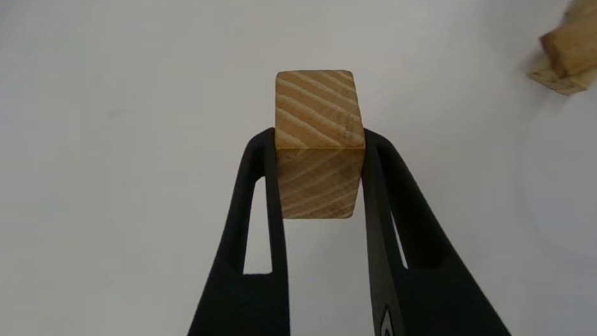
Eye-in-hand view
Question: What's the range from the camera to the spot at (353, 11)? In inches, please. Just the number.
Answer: 12.2

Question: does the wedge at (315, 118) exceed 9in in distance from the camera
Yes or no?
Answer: no

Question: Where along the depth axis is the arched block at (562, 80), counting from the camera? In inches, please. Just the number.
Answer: 10.6

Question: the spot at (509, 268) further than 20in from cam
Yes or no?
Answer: no

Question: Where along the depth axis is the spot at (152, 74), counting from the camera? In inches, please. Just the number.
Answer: 13.0

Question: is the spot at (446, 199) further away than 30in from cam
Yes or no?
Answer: no

